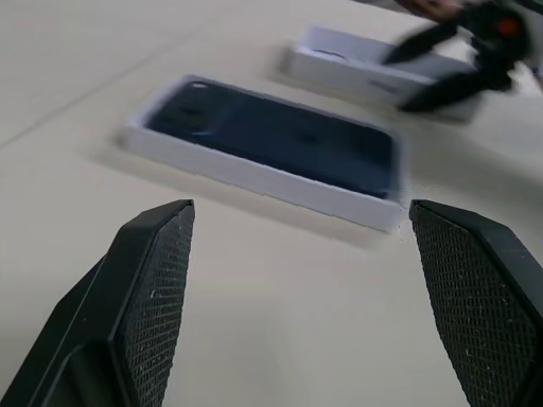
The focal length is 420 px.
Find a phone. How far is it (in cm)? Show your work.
Location: (308, 143)
Edges: (165, 102), (398, 170)
Span in the image = sqrt((398 - 165)^2 + (170 - 102)^2) = 243 px
Physical span ≈ 15.2 cm
Distance from the camera = focal length * physical span / span in the image = 420 * 15.2 / 243 = 26.3 cm
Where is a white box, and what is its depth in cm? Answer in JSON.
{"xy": [368, 211], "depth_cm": 23.2}
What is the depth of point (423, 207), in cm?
9.7
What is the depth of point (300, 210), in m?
0.241
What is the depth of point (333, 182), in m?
0.231
